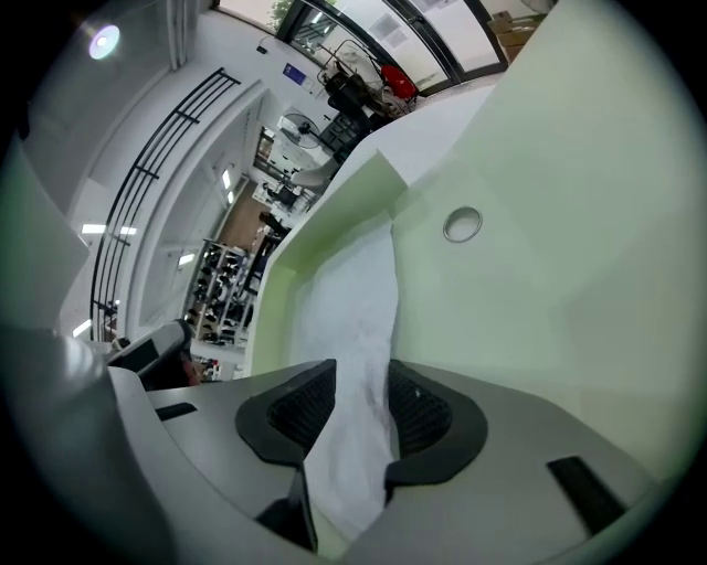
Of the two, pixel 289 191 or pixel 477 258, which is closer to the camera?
pixel 477 258

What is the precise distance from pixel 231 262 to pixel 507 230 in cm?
393.3

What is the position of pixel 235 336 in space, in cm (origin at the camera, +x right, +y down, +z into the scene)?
(-256.7, 110.2, 285.2)

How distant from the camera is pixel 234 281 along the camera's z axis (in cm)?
270.6

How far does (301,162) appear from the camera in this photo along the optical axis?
3.807 m

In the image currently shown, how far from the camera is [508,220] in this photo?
78mm

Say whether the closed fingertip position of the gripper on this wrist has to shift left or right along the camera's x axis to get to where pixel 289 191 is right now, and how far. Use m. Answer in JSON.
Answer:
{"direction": "left", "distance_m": 2.209}

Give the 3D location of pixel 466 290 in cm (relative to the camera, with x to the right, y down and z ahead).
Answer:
(6.0, 0.5, 8.7)

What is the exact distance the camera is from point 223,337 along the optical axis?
106.91 inches

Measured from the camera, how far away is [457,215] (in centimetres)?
10.5

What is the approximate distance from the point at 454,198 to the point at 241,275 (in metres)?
3.542

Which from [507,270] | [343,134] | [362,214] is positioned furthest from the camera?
[343,134]

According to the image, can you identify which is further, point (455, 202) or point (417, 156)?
point (417, 156)

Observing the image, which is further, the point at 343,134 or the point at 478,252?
the point at 343,134

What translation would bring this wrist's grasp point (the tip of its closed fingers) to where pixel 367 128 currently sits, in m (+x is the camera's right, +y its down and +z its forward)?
(0.076, -1.989, 1.558)

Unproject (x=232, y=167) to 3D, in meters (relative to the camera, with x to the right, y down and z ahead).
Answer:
(-3.648, -3.253, 3.463)

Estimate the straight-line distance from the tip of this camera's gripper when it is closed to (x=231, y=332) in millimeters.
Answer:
3965

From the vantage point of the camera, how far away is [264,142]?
4126mm

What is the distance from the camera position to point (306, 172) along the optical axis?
1088mm

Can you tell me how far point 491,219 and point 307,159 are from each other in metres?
4.886

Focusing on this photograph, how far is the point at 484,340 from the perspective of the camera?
0.072 m

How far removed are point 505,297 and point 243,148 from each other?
674.4cm

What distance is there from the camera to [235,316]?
2.744m

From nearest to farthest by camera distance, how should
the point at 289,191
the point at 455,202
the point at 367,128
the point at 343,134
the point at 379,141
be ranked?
the point at 455,202, the point at 379,141, the point at 367,128, the point at 343,134, the point at 289,191

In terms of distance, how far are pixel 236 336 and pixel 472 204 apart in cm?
395.4

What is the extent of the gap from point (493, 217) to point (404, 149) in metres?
0.191

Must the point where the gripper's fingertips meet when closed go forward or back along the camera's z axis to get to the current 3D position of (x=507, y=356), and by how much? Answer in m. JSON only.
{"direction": "back", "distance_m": 0.046}
